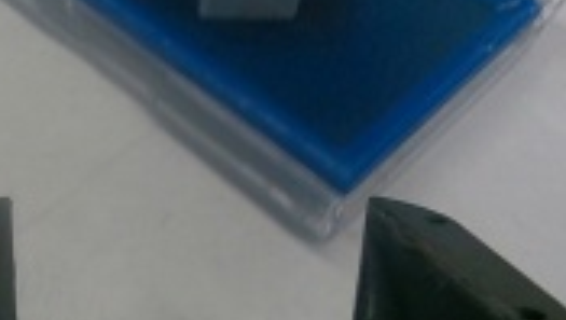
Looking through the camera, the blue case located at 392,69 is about 173 mm away.
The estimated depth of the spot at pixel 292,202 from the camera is 159 mm.
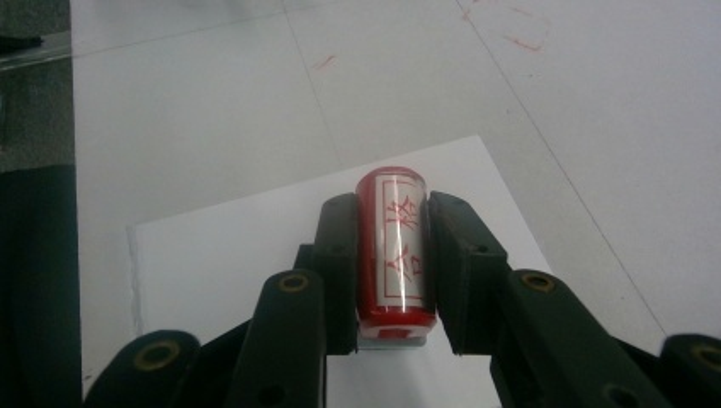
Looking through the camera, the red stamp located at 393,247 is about 91 mm away.
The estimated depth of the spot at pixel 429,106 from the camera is 174 mm.
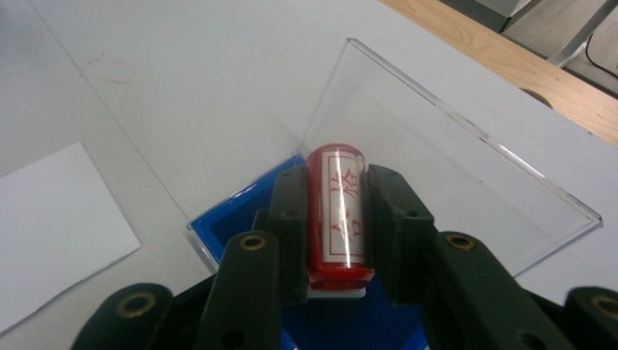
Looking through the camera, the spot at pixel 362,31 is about 323 mm away.
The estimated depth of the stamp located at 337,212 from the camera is 91 mm.
